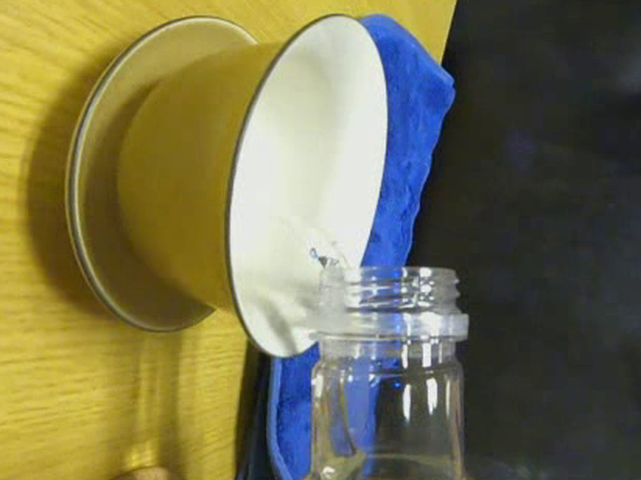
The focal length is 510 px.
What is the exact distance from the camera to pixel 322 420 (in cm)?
10.1

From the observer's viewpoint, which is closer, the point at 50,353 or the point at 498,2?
the point at 50,353

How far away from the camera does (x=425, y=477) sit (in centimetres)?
9.2

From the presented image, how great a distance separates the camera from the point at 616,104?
1.583ft

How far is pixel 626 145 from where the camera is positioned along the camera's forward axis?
1.530 ft

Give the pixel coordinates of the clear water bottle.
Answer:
(388,431)

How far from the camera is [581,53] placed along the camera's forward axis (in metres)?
0.495

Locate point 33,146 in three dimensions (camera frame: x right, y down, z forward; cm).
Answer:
(-7.5, -2.9, 11.2)

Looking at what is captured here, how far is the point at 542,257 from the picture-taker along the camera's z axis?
0.474 meters

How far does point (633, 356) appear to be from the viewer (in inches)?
15.75

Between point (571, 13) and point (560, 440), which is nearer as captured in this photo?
point (560, 440)

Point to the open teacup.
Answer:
(246,182)

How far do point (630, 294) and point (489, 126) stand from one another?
27.0 cm

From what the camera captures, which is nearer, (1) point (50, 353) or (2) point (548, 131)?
(1) point (50, 353)

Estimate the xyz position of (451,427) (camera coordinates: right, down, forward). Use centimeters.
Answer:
(2.8, 4.6, 9.7)

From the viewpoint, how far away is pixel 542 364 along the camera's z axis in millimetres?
441

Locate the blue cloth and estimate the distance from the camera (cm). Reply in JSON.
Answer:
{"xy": [413, 106], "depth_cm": 35.7}

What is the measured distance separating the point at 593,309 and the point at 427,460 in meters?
0.420

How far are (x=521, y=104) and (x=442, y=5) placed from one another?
0.539 feet
